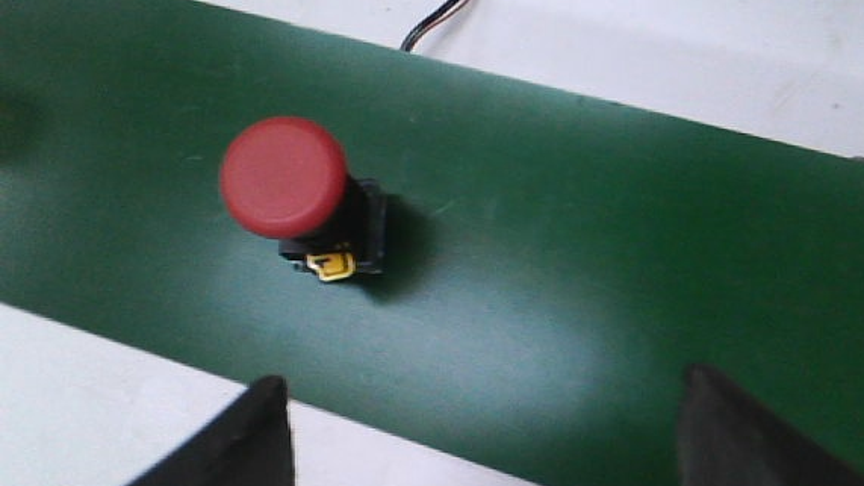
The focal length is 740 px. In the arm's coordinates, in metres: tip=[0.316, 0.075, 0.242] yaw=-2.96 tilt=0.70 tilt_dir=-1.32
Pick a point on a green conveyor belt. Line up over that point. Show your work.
Green conveyor belt: at (586, 246)
Going straight down, the gripper lands at: (525, 459)
Gap right in the image ≈ 0.026 m
Gap up in the image ≈ 0.076 m
Image right, in the arm's axes = (cos(yaw), sin(yaw)) = (cos(-2.96), sin(-2.96)) = (-0.984, -0.181)
Image up, in the arm's axes = (-sin(yaw), cos(yaw)) = (0.181, -0.984)
Move = gap right × image right + gap up × image up = 0.026 × (-0.984, -0.181) + 0.076 × (0.181, -0.984) = (-0.012, -0.079) m
Target = tip + move = (0.316, 0.075) + (-0.012, -0.079) = (0.304, -0.004) m
Distance to move = √((-0.012)² + (-0.079)²) = 0.080 m
Lined up before the move (within 0.02 m)? 0.080 ≥ 0.02, so no
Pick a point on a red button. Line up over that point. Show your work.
Red button: at (283, 167)
Going straight down, the gripper lands at: (525, 459)
Gap right in the image ≈ -0.063 m
Gap up in the image ≈ 0.078 m
Image right, in the arm's axes = (cos(yaw), sin(yaw)) = (cos(-2.96), sin(-2.96)) = (-0.984, -0.181)
Image up, in the arm's axes = (-sin(yaw), cos(yaw)) = (0.181, -0.984)
Move = gap right × image right + gap up × image up = -0.063 × (-0.984, -0.181) + 0.078 × (0.181, -0.984) = (0.076, -0.065) m
Target = tip + move = (0.316, 0.075) + (0.076, -0.065) = (0.392, 0.010) m
Distance to move = √(0.076² + (-0.065)²) = 0.100 m
Lined up before the move (within 0.02 m)? 0.100 ≥ 0.02, so no
